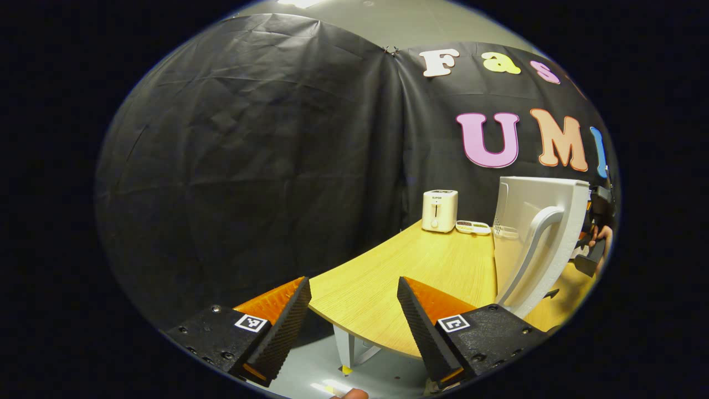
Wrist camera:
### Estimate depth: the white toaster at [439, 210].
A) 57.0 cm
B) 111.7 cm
A) 57.0 cm

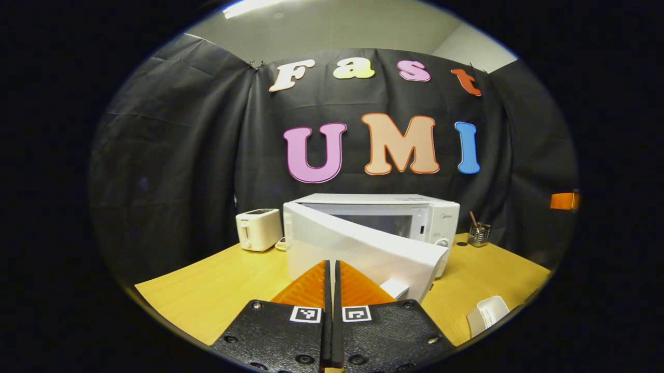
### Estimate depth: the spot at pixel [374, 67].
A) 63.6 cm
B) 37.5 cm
A) 63.6 cm

